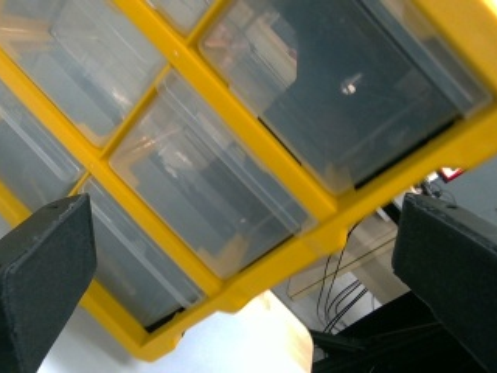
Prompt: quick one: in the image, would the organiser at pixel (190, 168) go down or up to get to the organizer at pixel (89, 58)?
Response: Up.

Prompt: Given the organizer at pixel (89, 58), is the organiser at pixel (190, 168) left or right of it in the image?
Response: Right.

